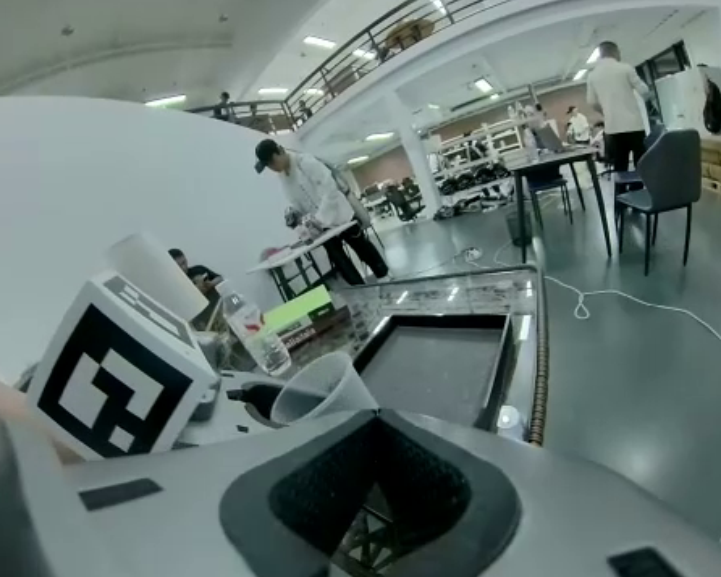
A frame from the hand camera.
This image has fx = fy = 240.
Which is nearer in depth, the cup near (x=319, y=383) or pixel (x=411, y=353)?
cup near (x=319, y=383)

Is pixel (x=202, y=430) in excess of 6cm from the lens?
yes

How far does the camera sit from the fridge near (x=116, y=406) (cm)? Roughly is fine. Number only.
not visible

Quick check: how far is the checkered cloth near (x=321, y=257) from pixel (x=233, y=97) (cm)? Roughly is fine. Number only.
not in the image

What distance is pixel (x=429, y=330) from the camera at (cm)? Roughly is fine. Number only.
41

